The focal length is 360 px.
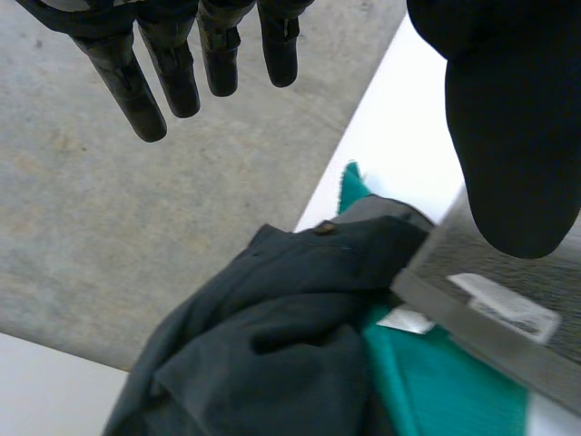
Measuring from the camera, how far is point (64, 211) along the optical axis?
569 mm

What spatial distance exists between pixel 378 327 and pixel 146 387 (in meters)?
0.178

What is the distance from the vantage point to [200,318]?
267mm

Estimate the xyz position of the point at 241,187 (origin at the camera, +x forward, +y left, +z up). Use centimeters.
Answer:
(63.7, 8.8, 6.0)

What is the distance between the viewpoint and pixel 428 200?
0.341 m

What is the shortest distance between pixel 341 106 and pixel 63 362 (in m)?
0.647

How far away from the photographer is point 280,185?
2.146 ft

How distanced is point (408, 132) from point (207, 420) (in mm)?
384

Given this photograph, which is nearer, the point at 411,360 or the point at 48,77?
the point at 411,360

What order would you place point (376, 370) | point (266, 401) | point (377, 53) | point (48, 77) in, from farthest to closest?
point (377, 53) > point (48, 77) > point (376, 370) > point (266, 401)

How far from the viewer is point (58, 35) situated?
52.9 cm

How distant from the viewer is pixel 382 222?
0.263m

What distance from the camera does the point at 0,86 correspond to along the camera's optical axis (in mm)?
521

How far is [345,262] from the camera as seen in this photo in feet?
0.839

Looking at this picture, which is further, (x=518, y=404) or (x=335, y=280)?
(x=335, y=280)

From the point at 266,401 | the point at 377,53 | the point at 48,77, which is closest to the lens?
the point at 266,401

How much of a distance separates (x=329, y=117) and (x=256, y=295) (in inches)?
18.98

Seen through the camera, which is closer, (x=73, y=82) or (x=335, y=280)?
(x=335, y=280)

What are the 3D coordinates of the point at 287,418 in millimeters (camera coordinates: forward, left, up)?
(175, 2, -97)

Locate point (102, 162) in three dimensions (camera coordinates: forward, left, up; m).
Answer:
(0.572, 0.306, 0.095)

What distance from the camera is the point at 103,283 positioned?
1.976 ft

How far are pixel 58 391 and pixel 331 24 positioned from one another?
0.736 meters

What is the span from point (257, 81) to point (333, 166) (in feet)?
0.651
